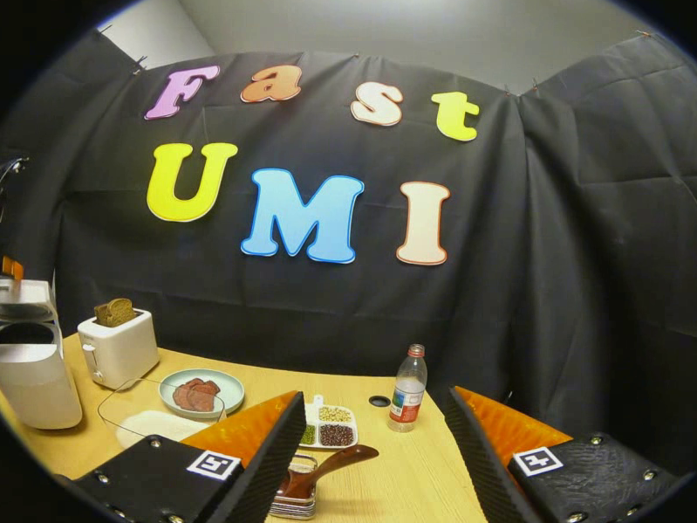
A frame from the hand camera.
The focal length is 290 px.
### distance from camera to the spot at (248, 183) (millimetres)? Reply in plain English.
Around 819 millimeters.

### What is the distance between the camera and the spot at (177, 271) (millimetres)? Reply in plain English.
That's 799 millimeters.

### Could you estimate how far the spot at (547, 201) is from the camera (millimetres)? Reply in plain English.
Its depth is about 725 millimeters.

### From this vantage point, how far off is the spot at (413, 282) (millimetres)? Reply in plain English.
The depth is 845 millimeters.

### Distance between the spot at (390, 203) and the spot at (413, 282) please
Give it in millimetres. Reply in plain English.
That's roughly 286 millimeters.

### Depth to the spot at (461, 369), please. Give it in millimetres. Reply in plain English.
Around 795 millimeters.

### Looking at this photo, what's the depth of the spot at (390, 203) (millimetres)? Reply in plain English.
About 850 millimeters.

